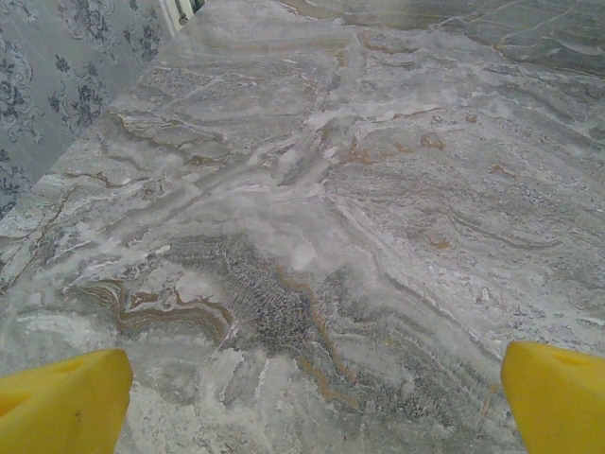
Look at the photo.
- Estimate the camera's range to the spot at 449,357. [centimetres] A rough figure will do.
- 15 cm.
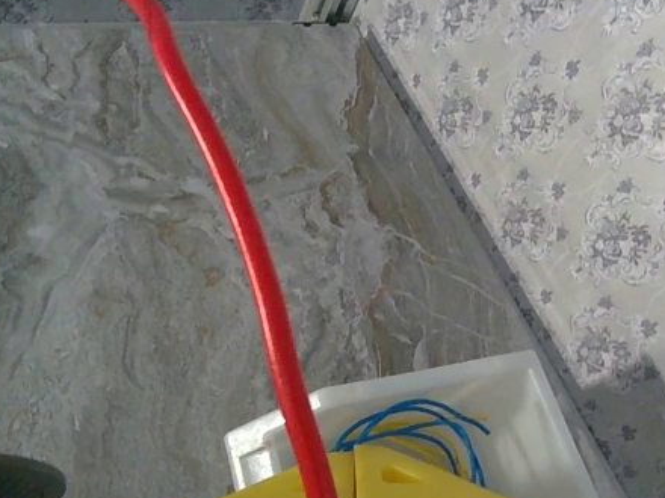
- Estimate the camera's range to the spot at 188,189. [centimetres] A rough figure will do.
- 43 cm.
